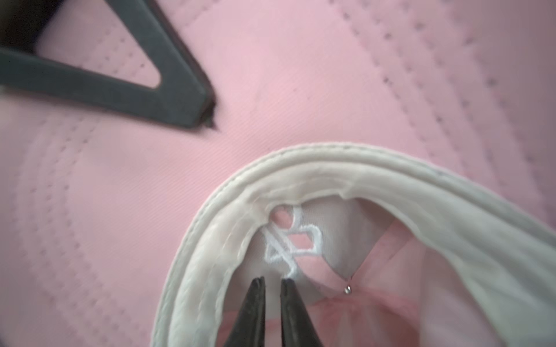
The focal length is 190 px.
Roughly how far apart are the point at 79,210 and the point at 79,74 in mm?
46

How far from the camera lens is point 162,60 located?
0.058 m

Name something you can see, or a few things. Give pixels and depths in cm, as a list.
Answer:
- pale sweatband (208, 240): 7.6 cm

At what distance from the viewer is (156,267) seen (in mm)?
78

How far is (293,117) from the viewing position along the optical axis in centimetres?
6.2

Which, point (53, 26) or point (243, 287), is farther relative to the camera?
point (243, 287)

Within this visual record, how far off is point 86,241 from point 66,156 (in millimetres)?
31

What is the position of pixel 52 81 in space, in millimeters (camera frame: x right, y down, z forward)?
(-61, -24, 54)

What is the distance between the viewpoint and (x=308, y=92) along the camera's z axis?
6.0 centimetres

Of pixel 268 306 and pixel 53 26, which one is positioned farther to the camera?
pixel 268 306

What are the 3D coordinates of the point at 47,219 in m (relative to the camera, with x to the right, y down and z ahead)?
(-0.083, 0.015, 0.072)

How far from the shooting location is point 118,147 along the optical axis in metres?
0.069

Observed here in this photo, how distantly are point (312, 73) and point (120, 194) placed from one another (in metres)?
0.077

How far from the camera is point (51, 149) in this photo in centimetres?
6.5

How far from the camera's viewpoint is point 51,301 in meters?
0.073

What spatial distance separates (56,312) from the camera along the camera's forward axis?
73mm

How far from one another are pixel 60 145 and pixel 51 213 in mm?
26
